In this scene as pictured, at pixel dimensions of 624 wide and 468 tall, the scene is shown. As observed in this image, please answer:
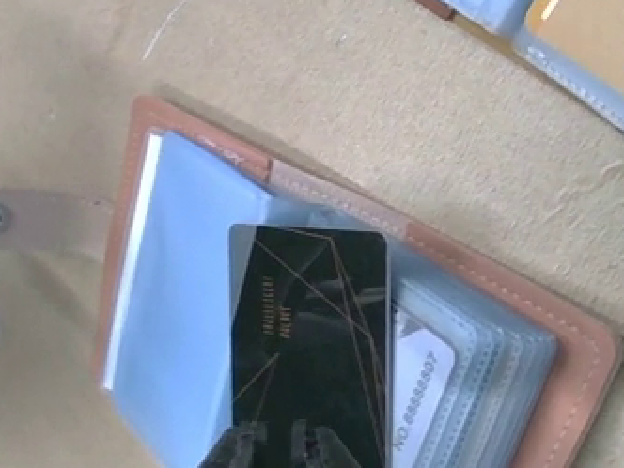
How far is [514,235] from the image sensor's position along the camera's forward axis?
185 mm

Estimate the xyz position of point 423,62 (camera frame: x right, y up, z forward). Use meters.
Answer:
(0.026, 0.040, 0.195)

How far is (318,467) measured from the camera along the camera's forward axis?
0.113m

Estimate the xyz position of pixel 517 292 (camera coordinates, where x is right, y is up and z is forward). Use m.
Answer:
(0.046, -0.013, 0.183)

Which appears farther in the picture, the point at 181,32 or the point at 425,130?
the point at 181,32

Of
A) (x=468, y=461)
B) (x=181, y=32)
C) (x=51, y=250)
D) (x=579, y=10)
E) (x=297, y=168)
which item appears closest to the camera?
(x=579, y=10)

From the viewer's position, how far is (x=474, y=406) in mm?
170

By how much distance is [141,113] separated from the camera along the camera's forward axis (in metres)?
0.253

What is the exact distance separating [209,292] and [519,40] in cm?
11.1

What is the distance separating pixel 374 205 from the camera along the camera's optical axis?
0.673 feet

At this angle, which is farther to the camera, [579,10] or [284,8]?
[284,8]

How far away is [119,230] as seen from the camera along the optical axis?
0.266 m

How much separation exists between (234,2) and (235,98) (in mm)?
27

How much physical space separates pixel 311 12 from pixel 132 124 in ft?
0.241

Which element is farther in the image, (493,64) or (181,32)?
(181,32)

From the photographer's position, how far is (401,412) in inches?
7.18

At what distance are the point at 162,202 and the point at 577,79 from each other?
5.11 inches

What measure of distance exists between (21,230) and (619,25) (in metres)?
0.209

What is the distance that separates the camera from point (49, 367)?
0.310 metres

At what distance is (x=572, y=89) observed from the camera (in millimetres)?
157

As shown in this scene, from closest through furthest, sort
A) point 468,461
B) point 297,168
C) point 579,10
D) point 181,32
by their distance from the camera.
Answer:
point 579,10, point 468,461, point 297,168, point 181,32

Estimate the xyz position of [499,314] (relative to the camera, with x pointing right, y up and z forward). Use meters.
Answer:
(0.039, -0.017, 0.173)

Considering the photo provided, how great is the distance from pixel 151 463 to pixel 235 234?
0.368ft
